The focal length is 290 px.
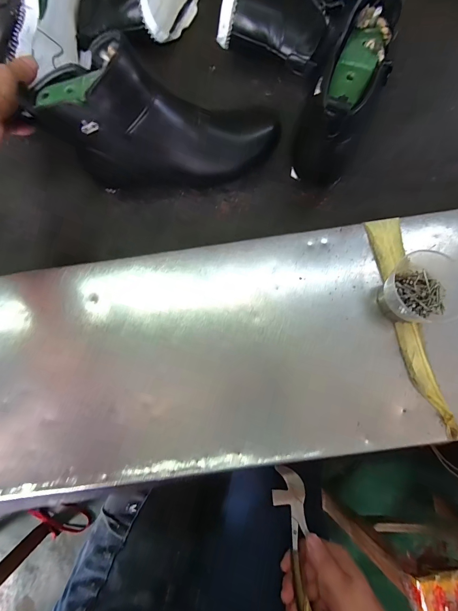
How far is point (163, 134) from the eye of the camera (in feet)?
1.07

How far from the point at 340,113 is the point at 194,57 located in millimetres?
305

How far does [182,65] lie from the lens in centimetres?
43.9

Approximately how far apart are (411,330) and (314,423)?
13.3 cm

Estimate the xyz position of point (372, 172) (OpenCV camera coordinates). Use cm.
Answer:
(19.0, -17.5, 38.2)

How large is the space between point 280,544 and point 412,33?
2.377 feet

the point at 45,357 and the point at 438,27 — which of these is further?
the point at 438,27

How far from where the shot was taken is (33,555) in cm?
84.2

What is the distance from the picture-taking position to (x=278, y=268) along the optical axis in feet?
1.02

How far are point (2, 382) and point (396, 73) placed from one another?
2.041 ft

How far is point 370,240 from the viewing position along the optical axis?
0.31m

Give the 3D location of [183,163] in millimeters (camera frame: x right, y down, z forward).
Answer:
(-55, -172, 351)

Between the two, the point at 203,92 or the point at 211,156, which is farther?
the point at 203,92

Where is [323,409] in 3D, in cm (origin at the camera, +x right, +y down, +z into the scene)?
(8.9, 9.8, 27.2)

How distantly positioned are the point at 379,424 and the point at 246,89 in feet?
1.57

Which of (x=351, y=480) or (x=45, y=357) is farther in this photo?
(x=351, y=480)

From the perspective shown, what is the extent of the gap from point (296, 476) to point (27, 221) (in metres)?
0.49

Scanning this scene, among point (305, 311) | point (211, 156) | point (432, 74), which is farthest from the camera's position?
point (432, 74)

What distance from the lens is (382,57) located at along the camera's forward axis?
10.67 inches

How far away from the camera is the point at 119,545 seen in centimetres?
40.7

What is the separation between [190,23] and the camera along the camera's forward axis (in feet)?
1.49

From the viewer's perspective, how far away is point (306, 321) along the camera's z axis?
29.3cm

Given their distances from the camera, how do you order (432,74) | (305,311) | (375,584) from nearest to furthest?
(305,311), (432,74), (375,584)
